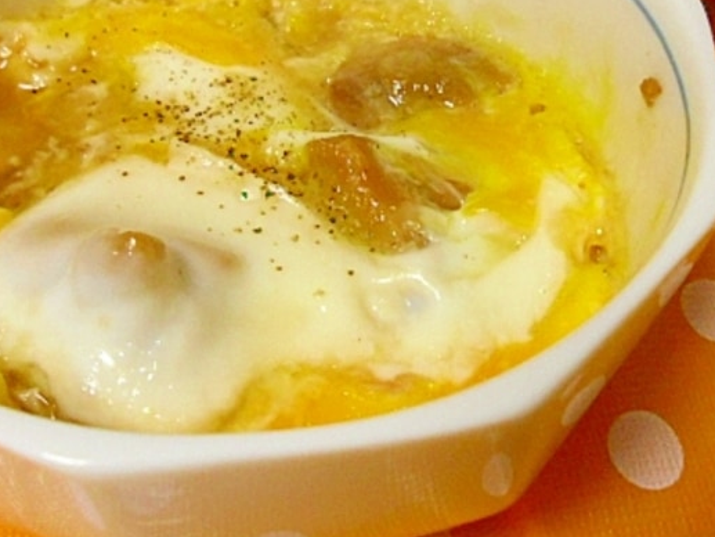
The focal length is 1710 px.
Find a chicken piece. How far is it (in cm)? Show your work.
Position in the image: (411, 79)
Endpoints: (329, 92), (508, 72)
Size in the image = √((508 − 329)² + (92 − 72)²) = 180 px
True size ≈ 2.9 cm
Distance from the camera = focal length × true size / size in the image = 1710 × 2.9 / 180 = 27.6 cm
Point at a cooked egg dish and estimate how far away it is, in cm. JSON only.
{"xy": [244, 208], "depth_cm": 24.6}
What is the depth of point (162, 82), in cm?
27.5
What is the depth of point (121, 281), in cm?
21.9
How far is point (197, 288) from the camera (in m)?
0.23
